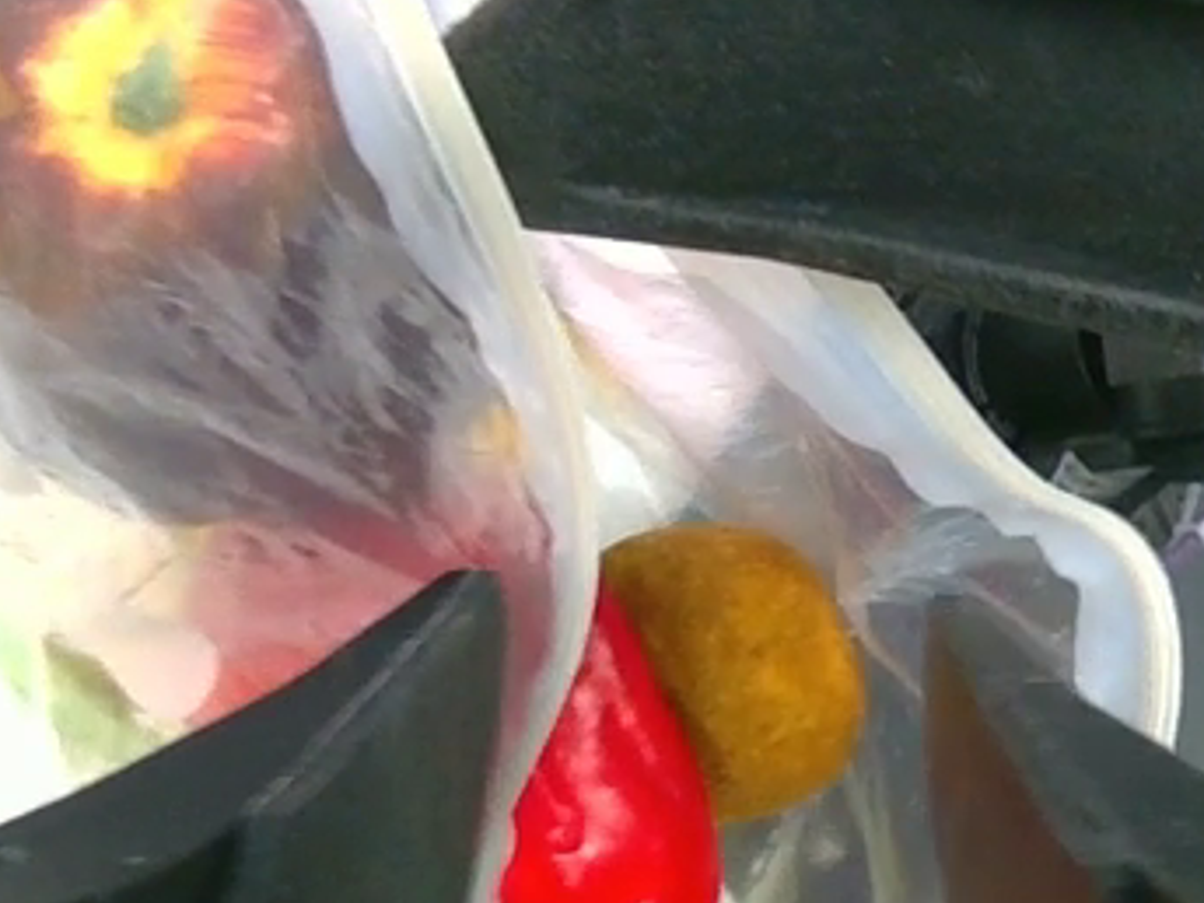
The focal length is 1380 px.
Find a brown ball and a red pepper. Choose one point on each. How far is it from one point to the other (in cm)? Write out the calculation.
Brown ball: at (736, 666), depth: about 21.5 cm
Red pepper: at (596, 824), depth: about 19.5 cm
Offset in the image plane: about 2.8 cm
Depth offset = 21.5 - 19.5 = 2.0 cm
Straight-line distance = sqrt(offset in the image plane^2 + depth offset^2) = sqrt(2.8^2 + 2.0^2) = 3.4 cm
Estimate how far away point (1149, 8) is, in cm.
9.4
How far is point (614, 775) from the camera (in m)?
0.197
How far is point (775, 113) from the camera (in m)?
0.102
